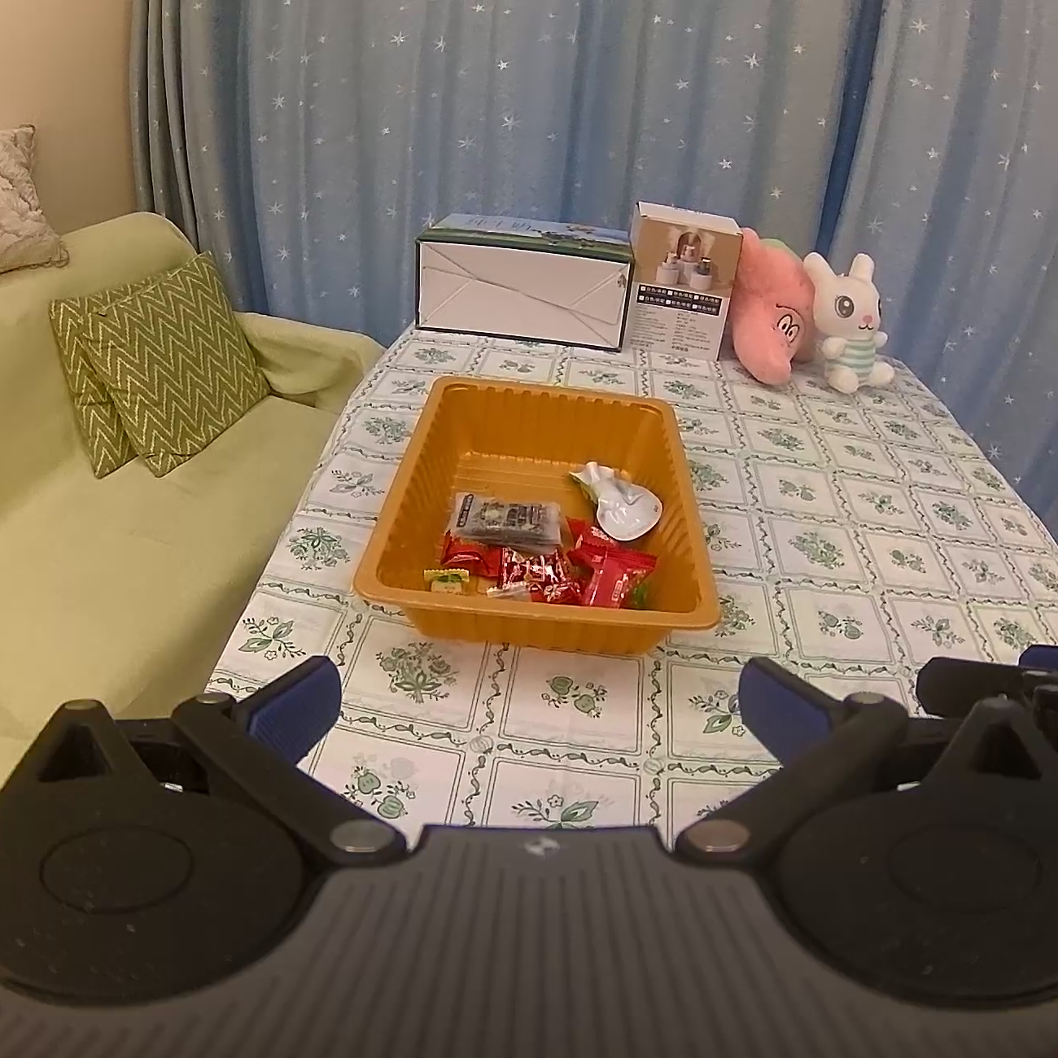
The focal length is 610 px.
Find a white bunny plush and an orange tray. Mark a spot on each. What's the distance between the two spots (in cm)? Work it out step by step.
White bunny plush: at (848, 306), depth ≈ 69.3 cm
Orange tray: at (496, 439), depth ≈ 55.4 cm
Gap in the image plane ≈ 48.7 cm
Depth gap = 69.3 − 55.4 = 13.9 cm
Total distance = √(gap in the image plane² + depth gap²) = √(48.7² + 13.9²) = 50.6 cm
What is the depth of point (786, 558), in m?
0.488
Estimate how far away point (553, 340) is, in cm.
76.7
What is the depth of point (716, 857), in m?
0.056
